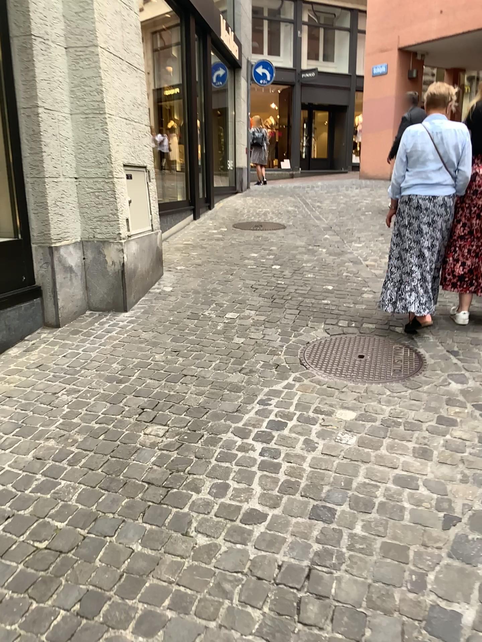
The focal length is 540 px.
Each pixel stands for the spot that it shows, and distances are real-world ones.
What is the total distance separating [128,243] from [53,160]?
0.85 metres

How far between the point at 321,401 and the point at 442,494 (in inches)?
31.5

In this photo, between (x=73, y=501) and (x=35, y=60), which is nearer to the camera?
(x=73, y=501)

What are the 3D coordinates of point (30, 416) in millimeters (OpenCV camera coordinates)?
(-1039, 508, 2650)

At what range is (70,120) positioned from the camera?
12.0 feet

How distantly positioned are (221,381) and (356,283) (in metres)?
2.12

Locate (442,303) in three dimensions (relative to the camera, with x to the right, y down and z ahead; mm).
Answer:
(1448, -75, 3838)

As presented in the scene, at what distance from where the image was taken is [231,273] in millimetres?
4902

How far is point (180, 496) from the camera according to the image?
2.06m

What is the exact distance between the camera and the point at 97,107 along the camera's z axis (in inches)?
150

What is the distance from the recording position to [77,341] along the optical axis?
3527 millimetres

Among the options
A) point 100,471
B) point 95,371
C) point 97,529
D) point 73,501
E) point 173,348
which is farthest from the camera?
point 173,348

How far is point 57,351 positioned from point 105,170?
4.66ft

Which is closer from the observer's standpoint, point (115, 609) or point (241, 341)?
point (115, 609)

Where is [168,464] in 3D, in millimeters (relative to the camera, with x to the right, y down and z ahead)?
(-302, 633, 2254)

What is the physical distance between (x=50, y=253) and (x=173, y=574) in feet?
8.48

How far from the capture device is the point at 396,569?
1694 mm

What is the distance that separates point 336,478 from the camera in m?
2.11

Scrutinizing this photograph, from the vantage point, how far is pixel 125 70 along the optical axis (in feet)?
13.4

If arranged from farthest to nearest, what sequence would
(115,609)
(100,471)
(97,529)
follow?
1. (100,471)
2. (97,529)
3. (115,609)

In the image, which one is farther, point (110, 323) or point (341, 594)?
point (110, 323)

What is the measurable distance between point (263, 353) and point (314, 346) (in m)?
0.33

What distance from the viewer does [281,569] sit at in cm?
170
